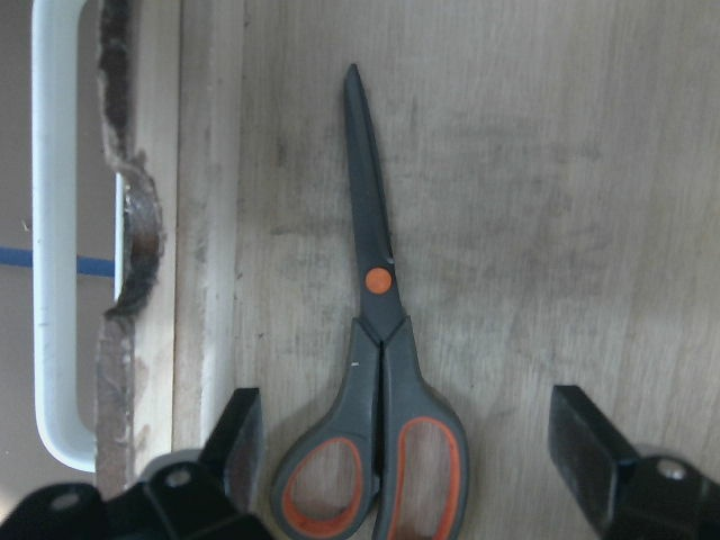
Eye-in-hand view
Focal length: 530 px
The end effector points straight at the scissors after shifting 0.007 m to the left and 0.020 m down.
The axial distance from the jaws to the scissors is 0.039 m.
